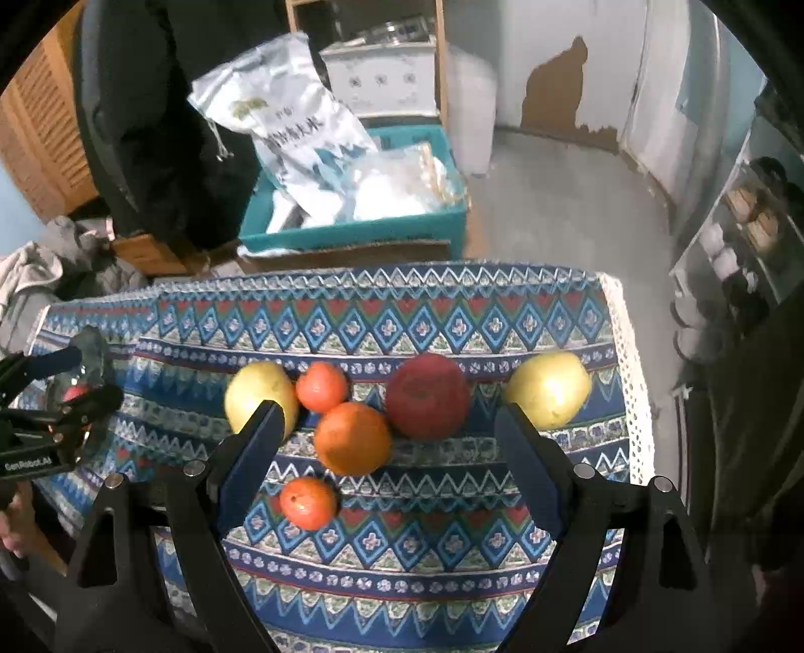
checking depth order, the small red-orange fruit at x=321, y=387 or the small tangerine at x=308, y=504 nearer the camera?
Pretty sure it's the small tangerine.
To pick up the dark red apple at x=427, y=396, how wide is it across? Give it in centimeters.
It measures about 6.8 cm.
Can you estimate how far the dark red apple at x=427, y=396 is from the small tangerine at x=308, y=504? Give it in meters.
0.128 m or so.
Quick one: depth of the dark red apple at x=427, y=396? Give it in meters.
The depth is 0.227 m.
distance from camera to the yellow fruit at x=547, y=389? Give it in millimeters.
Around 212 mm.
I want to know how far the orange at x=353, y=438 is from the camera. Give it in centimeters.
Maybe 22.4 cm.
